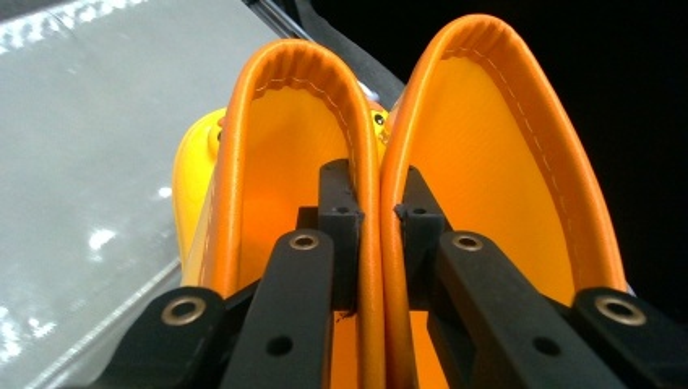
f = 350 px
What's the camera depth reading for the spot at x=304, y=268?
6.8 centimetres

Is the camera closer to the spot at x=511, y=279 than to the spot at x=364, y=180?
yes

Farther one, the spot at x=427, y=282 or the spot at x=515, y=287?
the spot at x=427, y=282

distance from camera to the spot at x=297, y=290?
6.2 centimetres

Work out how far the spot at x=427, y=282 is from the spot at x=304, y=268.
3.5 centimetres

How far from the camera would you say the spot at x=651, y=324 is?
5.7 centimetres

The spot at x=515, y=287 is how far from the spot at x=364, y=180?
4.5 centimetres

